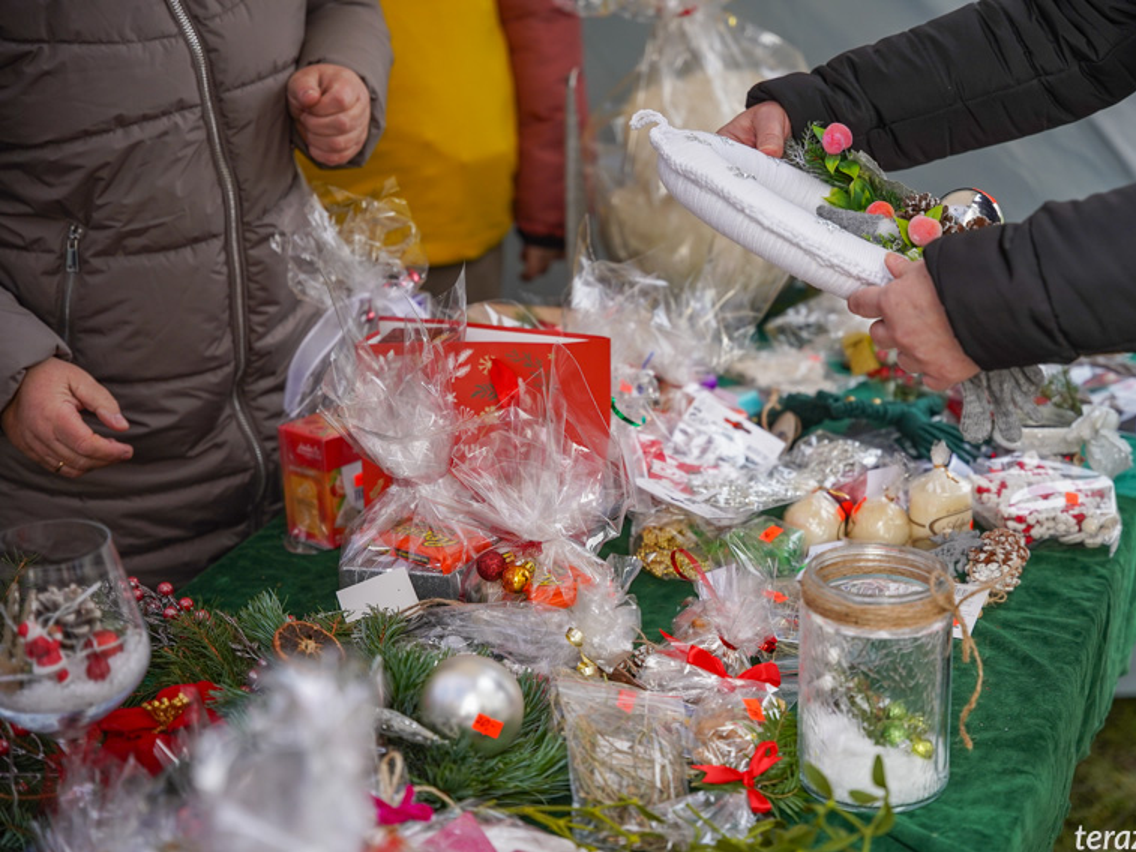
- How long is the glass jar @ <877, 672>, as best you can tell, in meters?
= 0.17
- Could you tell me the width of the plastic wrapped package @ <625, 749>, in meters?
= 0.09
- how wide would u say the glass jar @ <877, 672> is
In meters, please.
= 0.10
